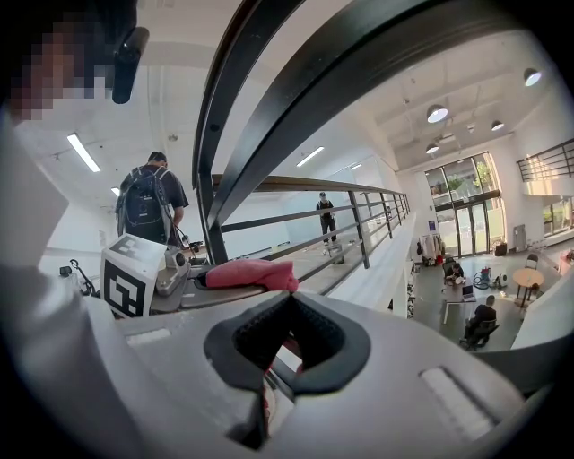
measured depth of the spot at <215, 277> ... 5.9 in
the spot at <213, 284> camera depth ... 5.7 in
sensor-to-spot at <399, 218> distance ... 108.6 in
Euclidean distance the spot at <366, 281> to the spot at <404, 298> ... 66.3 in
